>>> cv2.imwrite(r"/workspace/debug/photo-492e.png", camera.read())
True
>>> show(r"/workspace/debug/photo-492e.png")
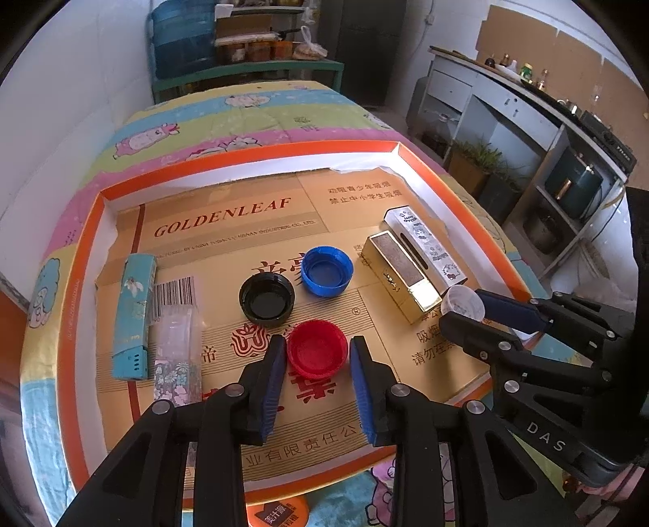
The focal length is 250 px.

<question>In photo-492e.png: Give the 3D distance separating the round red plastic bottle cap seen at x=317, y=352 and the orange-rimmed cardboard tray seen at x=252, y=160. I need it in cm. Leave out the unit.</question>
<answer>16.9</answer>
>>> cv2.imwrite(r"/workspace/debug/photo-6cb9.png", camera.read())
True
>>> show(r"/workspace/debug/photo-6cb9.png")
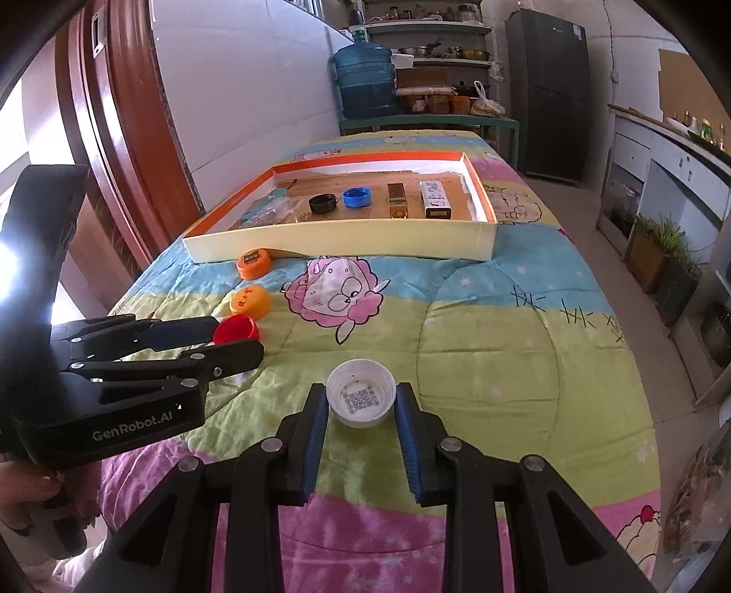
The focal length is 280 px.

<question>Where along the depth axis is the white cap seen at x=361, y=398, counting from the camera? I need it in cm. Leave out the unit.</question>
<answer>11.7</answer>
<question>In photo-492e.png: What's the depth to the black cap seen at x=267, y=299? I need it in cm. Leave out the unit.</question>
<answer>13.9</answer>
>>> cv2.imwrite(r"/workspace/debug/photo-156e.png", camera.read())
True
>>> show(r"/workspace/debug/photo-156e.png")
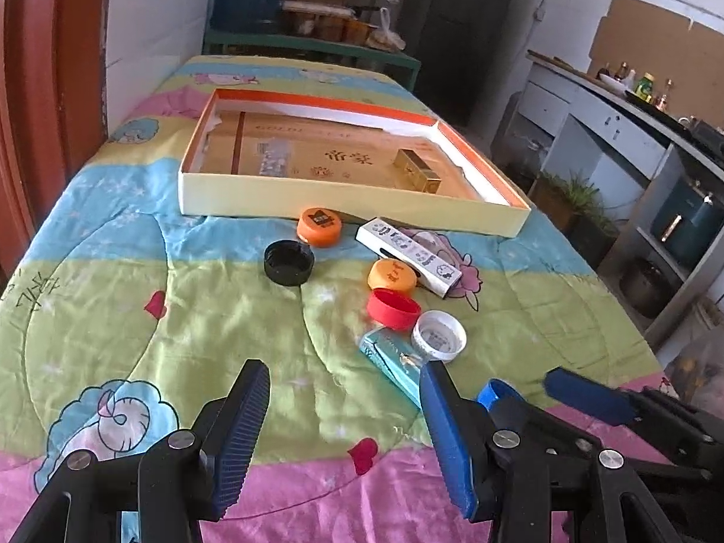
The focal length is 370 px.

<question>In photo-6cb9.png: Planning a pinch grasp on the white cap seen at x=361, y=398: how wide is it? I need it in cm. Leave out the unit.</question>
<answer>3.0</answer>
